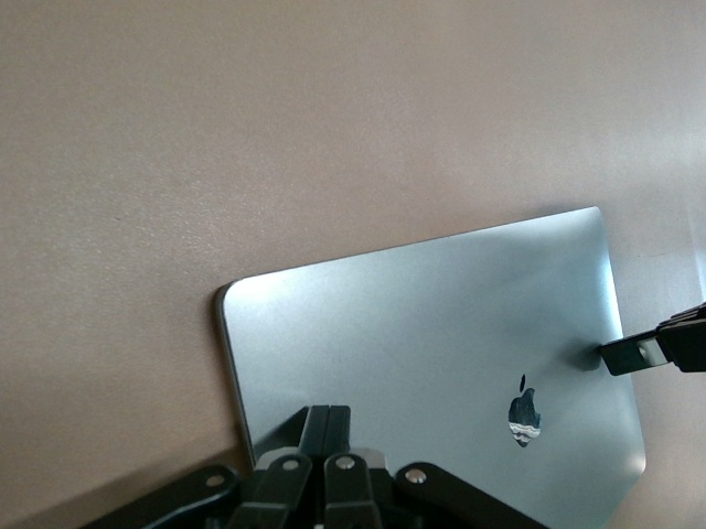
> Is the distance from the camera to point column 171, row 53 greater than the distance to the lid located at column 441, row 320? Return a boolean.
False
> Estimate how far from the lens point column 383, row 216 is. In millimetres, please.
198 mm
> In terms of depth, which comes first from the camera: point column 312, row 269 or point column 318, row 467?
Point column 318, row 467
> What's the camera's distance to point column 268, row 231 in millimetres?
161 mm
> Looking at this photo, is point column 135, row 268 farther from the camera than point column 525, row 443? Return a boolean.
False
> Compute the norm of the vector from the lid located at column 441, row 320 to point column 135, row 268. In millimetres, please.
139 mm
